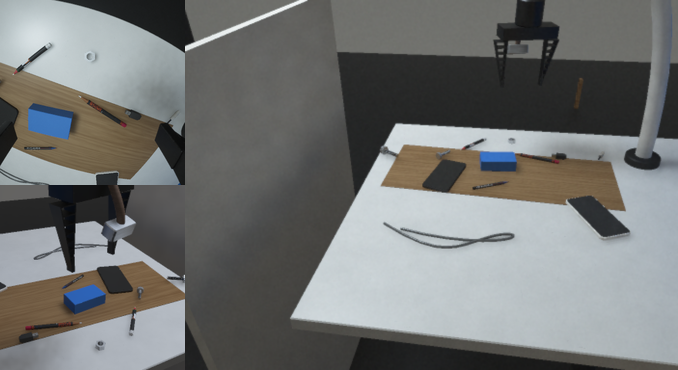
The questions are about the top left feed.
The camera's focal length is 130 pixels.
The gripper must shift which way to line up with the plug at pixel (133, 114), left or right? Reply in plain English. Right, that's it.
Depth to the block, please. Reply in plain English. Depth: 26 centimeters.
Estimate the gripper-frame move that brings the fingertips to the nut. Reply in plain English. Move the gripper 1 centimeter right, 3 centimeters up and 18 centimeters forward.
Does the block appear on the left or right relative to the tool tip? Reply in plain English. It's left for the block.
Looking down the gripper's axis, how far ahead of the tips is the plug at pixel (133, 114)? Reply in plain English. Roughly 17 centimeters.
In this picture, the pen at pixel (104, 112) is left of the gripper or right? Reply in plain English. right
